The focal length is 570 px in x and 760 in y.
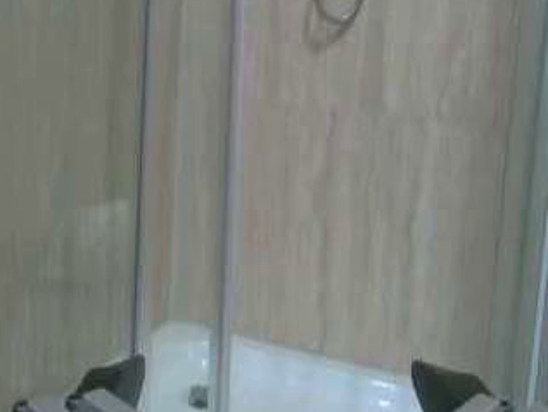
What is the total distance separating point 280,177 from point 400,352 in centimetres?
41.0

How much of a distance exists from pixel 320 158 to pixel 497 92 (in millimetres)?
395

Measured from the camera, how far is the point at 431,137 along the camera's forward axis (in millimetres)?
1270

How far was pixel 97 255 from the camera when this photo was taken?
1.918ft

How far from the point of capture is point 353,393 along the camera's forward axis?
1315 mm

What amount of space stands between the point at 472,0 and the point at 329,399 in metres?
0.727

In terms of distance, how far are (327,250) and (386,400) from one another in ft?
0.937

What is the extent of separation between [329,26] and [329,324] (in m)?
0.523

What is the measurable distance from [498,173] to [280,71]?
1.687 ft

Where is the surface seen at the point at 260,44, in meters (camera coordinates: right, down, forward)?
(-0.030, -0.272, 1.261)

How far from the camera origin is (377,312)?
4.362ft

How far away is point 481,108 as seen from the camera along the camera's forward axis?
123.9 cm

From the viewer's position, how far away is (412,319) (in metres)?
1.310

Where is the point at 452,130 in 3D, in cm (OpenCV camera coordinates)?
(39.1, -12.5, 125.8)

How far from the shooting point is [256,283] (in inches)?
55.13

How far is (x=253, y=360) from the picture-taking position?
137.9cm

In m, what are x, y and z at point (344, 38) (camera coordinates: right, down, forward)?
(0.163, -0.289, 1.304)

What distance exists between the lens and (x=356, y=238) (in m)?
1.330
